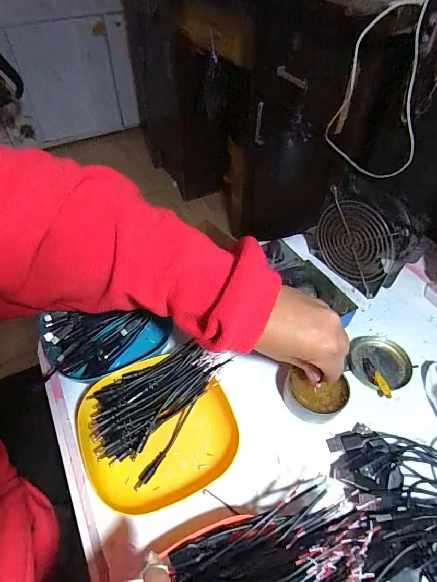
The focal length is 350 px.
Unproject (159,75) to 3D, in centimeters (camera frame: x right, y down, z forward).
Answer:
(-20.3, -72.9, 122.0)

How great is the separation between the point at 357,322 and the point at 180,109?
105.9cm

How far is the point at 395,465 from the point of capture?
0.325 metres

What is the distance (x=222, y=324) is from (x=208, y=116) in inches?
41.14

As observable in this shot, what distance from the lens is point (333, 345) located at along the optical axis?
0.285m

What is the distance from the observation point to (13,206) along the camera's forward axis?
25.5 cm

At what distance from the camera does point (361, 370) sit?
15.74 inches

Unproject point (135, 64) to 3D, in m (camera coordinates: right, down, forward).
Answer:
(-0.313, -0.843, 1.342)

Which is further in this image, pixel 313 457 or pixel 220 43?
pixel 220 43

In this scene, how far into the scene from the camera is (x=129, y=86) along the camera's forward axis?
155.7cm

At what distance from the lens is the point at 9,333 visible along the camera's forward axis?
2.890ft

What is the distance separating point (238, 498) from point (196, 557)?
0.063 meters

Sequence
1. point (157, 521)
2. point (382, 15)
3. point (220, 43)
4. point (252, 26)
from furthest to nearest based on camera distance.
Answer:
point (220, 43) > point (252, 26) > point (382, 15) > point (157, 521)

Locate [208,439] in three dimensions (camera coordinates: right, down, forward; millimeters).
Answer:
(-11, 149, 337)

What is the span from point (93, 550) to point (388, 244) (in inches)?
17.23

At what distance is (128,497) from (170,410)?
84 mm

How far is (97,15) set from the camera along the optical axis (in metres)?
1.464

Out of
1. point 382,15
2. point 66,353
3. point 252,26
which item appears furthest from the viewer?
point 252,26

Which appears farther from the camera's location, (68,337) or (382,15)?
(382,15)

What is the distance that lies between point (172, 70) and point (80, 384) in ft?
3.723

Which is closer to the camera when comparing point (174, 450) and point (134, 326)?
point (174, 450)

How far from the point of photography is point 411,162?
548mm

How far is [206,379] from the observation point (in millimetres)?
352
